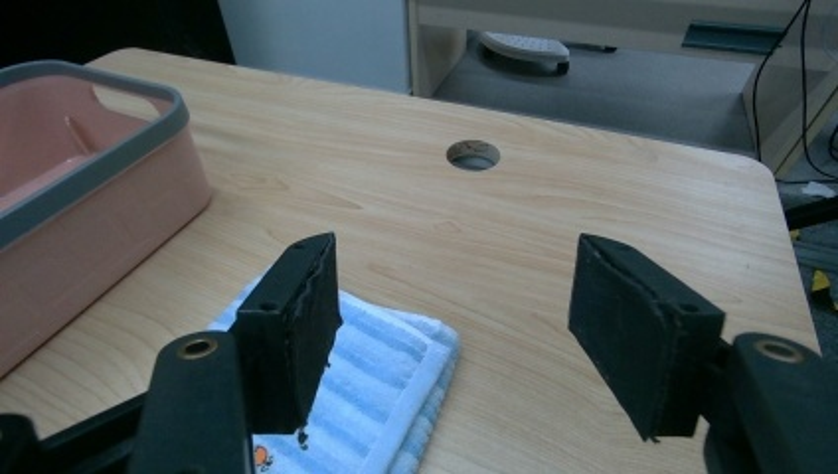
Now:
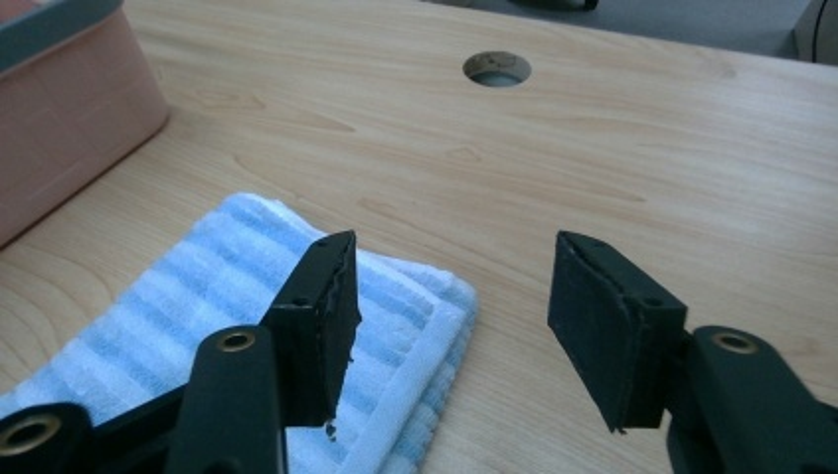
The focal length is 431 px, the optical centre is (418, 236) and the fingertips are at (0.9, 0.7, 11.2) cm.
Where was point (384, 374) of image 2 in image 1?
[393, 394]
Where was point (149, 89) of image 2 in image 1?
[200, 179]
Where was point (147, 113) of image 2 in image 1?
[197, 197]
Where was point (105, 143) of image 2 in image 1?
[167, 221]
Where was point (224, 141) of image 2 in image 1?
[257, 217]
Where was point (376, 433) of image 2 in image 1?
[390, 435]
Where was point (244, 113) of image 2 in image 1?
[271, 193]
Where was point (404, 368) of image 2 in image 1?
[407, 389]
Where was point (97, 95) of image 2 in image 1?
[166, 187]
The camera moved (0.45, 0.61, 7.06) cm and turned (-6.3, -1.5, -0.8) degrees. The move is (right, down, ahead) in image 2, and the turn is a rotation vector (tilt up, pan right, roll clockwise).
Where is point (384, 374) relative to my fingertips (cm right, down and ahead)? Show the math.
Same point in image 1: (393, 394)
Lens distortion: small
With the camera's turn undone = (393, 394) rotated by (6.3, 1.5, 0.8) degrees = (403, 342)
Disparity in y = 342 - 374 = -32 px
Pixels from centre = 342 - 236 = 106 px
Depth = (focal length * move down - pixels from centre * move ahead) / disparity = (431 * 0.61 - 106 * 7.06) / (-32) = (262.91 - 748.36) / (-32) = -485.45 / (-32) = 15.2 cm
Right of the camera = (x - centre x) * depth / focal length = (384 - 418) * 15.2 / 431 = -1.2 cm
Down from the camera = (y - centre y) * depth / focal length = (374 - 236) * 15.2 / 431 = 4.9 cm
Offset = (right, down, depth) - fingertips = (-1.2, 4.9, 15.2) - (0.9, 0.7, 11.2) = (-2.1, 4.2, 4.0) cm
Between the fingers? no
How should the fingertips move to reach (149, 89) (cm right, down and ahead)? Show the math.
Same point in image 1: (200, 179)
Lens distortion: small
With the camera's turn undone = (200, 179) rotated by (6.3, 1.5, 0.8) degrees = (211, 128)
Disparity in x = 211 - 149 = 62 px
Pixels from centre = 211 - 418 = -207 px
Depth = (focal length * move right - pixels from centre * move ahead) / disparity = (431 * 0.45 - (-207) * 7.06) / 62 = (193.95 - (-1461.42)) / 62 = 1655.37 / 62 = 26.7 cm
Right of the camera ~ -16.9 cm
Down from the camera ~ -9.2 cm
Offset = (right, down, depth) - fingertips = (-16.9, -9.2, 26.7) - (0.9, 0.7, 11.2) = (-17.8, -9.9, 15.5) cm
Between the fingers? no
